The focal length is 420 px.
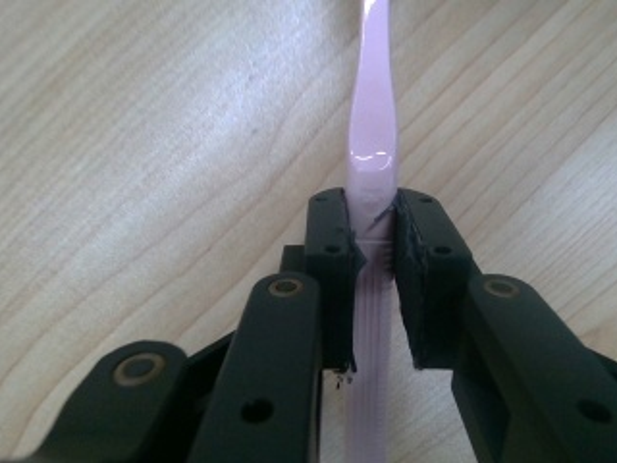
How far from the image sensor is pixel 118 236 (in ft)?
0.451

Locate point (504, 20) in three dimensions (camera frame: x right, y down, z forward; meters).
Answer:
(0.062, -0.067, 0.127)

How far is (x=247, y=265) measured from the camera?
0.139m

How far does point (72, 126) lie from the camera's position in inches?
5.22

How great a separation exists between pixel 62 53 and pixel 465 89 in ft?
0.404

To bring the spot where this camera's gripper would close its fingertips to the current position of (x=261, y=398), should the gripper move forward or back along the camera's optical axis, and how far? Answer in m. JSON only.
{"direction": "back", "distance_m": 0.053}

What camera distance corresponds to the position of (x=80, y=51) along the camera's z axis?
0.129 metres

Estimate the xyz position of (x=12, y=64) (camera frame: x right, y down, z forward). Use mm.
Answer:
(-87, -49, 130)

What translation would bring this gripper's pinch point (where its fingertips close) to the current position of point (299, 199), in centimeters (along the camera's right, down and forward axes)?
(-1.6, -0.6, 2.9)

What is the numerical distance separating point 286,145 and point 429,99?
0.048m

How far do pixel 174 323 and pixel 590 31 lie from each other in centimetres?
16.6

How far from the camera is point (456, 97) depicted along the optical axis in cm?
13.1

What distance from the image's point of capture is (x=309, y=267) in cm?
8.1

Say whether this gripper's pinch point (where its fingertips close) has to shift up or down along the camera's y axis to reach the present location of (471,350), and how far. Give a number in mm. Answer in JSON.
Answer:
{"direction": "down", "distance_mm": 26}

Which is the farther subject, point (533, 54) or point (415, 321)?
point (533, 54)

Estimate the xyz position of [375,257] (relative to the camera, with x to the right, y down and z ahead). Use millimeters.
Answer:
(16, 6, 99)

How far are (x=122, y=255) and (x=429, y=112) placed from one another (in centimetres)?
10.8

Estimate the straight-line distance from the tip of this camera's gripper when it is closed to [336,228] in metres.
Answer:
0.019

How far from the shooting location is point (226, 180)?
0.442 ft

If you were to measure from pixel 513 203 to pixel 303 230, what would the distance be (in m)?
0.071

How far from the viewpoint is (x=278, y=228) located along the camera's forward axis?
0.450ft

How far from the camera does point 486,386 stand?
6.9cm

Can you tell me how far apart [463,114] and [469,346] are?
0.085m

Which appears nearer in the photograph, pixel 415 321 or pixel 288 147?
pixel 415 321

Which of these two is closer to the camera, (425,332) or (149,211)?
(425,332)
